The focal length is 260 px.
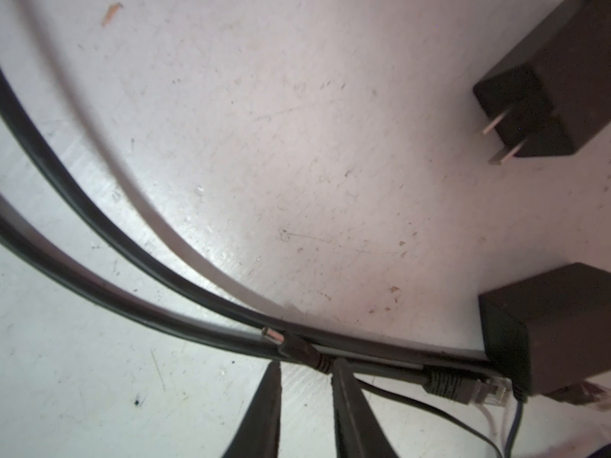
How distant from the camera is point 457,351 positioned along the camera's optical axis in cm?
12.8

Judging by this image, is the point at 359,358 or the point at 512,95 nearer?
the point at 512,95

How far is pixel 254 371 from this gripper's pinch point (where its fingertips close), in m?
0.037

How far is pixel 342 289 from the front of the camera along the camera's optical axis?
11.6cm

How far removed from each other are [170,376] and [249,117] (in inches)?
4.47

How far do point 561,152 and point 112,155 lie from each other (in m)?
0.163

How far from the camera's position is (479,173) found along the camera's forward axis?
0.362 ft

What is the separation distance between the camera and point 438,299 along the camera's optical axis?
121mm

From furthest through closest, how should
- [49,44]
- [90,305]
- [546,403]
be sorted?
[546,403] → [90,305] → [49,44]

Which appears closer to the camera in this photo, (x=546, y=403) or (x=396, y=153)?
(x=396, y=153)

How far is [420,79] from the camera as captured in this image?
0.101 metres

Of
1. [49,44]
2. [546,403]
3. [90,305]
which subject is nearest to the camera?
[49,44]

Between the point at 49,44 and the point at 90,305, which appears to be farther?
the point at 90,305

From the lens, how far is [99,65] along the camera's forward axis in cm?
9.1

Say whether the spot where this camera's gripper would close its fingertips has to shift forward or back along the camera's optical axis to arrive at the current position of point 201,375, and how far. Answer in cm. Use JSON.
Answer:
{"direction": "forward", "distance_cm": 2.5}

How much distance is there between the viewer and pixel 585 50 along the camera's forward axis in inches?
3.10

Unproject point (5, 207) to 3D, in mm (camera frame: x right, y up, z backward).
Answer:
(-116, 8, -98)

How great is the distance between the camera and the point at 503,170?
0.111 meters

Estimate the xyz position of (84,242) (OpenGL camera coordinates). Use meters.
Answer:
(-0.090, -0.005, -0.103)

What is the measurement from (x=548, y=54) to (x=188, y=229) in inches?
5.32

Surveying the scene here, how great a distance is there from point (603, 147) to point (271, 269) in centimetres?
15.3

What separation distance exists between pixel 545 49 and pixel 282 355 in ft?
0.462

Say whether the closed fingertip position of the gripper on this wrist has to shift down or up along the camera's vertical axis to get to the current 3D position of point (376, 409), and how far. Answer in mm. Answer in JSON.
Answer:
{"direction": "down", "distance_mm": 36}

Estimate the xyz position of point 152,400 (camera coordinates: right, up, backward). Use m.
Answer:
(-0.072, -0.076, -0.120)

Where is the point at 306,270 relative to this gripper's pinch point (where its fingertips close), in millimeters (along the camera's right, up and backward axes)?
(2, 33, -18)

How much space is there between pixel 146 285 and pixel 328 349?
84 mm

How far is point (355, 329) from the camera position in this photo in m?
0.121
